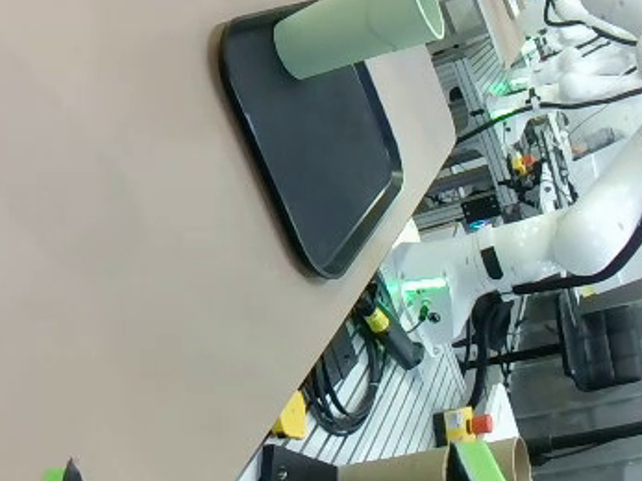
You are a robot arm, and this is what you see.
- in the picture how much farther away the spot at pixel 628,202 is than the tray near 311,148
In meters, please.
= 0.325
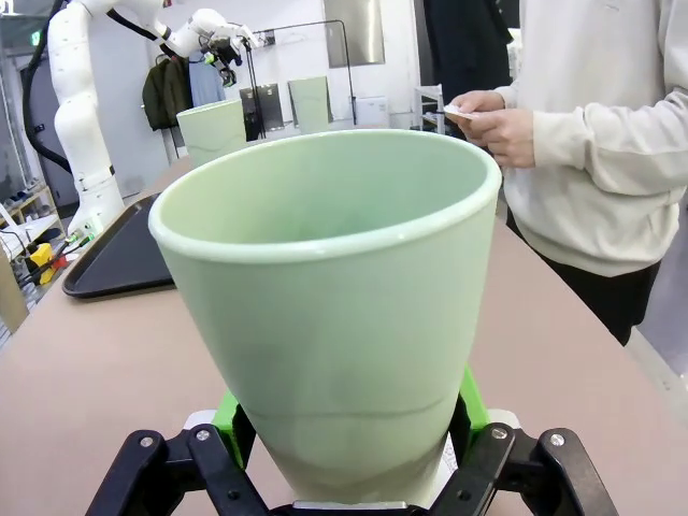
- in the picture how much farther away the spot at pixel 435,119 is than the pale green cup near 332,313
In meters, please.
= 3.005
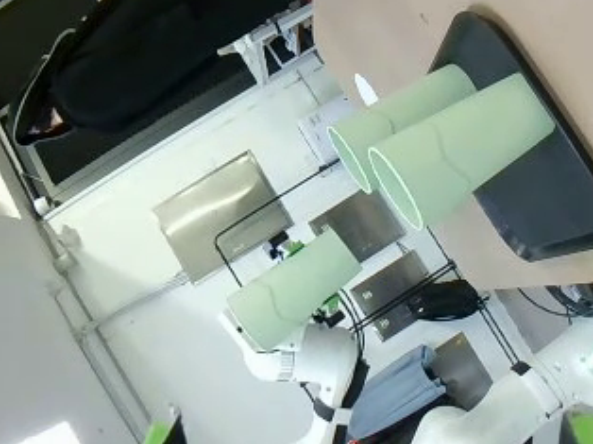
- in the picture how much farther away the spot at pixel 106,4 is than the tray near 558,197
In meters, please.
= 1.839
